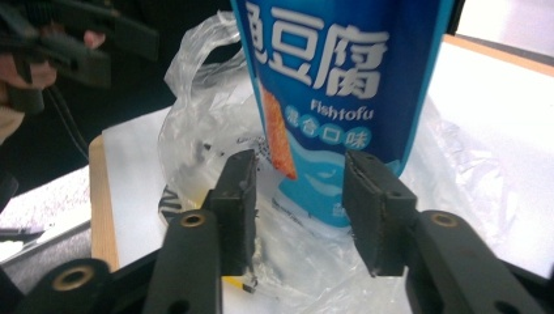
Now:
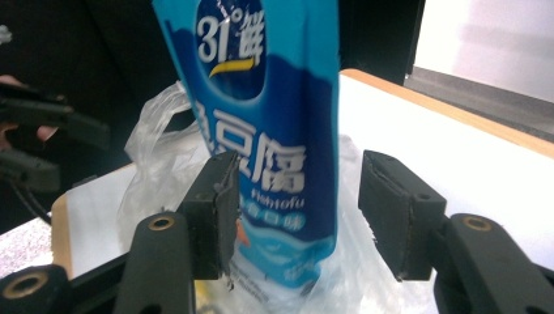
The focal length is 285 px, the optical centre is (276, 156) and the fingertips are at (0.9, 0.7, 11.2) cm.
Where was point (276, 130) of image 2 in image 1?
[354, 12]
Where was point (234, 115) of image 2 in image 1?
[296, 11]
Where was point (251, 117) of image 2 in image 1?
[320, 7]
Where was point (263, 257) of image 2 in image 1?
[312, 188]
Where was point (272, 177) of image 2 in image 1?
[341, 77]
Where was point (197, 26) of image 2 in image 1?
out of view
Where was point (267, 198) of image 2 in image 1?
[329, 108]
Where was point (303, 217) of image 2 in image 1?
[369, 135]
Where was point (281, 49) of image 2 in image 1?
out of view
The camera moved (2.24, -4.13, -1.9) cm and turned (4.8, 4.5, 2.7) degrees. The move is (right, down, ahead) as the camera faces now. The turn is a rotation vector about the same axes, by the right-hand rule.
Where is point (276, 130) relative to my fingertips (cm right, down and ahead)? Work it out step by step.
Match in image 1: (354, 12)
Lens distortion: small
Without the rotation = (354, 12) rotated by (-4.8, -4.5, -2.7) degrees = (322, 40)
Parallax in y = 40 - 130 = -90 px
Pixels from centre = 40 - 156 = -116 px
Depth = (focal length * move down - pixels from centre * move ahead) / parallax = (285 * (-4.13) - (-116) * (-1.9)) / (-90) = (-1177.05 - 220.4) / (-90) = -1397.45 / (-90) = 15.5 cm
Right of the camera = (x - centre x) * depth / focal length = (276 - 276) * 15.5 / 285 = 0.0 cm
Down from the camera = (y - centre y) * depth / focal length = (130 - 156) * 15.5 / 285 = -1.4 cm
From the fingertips = (right, down, depth) - fingertips = (0.0, -1.4, 15.5) - (0.9, 0.7, 11.2) = (-0.9, -2.1, 4.3) cm
Is that point where the fingertips would close? no
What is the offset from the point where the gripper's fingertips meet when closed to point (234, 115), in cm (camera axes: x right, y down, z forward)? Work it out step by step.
Match in image 1: (296, 11)
Lens distortion: small
Without the rotation = (296, 11) rotated by (-4.8, -4.5, -2.7) degrees = (267, 40)
Parallax in y = 40 - 115 = -75 px
Pixels from centre = 40 - 156 = -116 px
Depth = (focal length * move down - pixels from centre * move ahead) / parallax = (285 * (-4.13) - (-116) * (-1.9)) / (-75) = (-1177.05 - 220.4) / (-75) = -1397.45 / (-75) = 18.6 cm
Right of the camera = (x - centre x) * depth / focal length = (234 - 276) * 18.6 / 285 = -2.7 cm
Down from the camera = (y - centre y) * depth / focal length = (115 - 156) * 18.6 / 285 = -2.7 cm
From the fingertips = (right, down, depth) - fingertips = (-2.7, -2.7, 18.6) - (0.9, 0.7, 11.2) = (-3.6, -3.4, 7.4) cm
Is that point where the fingertips would close? no
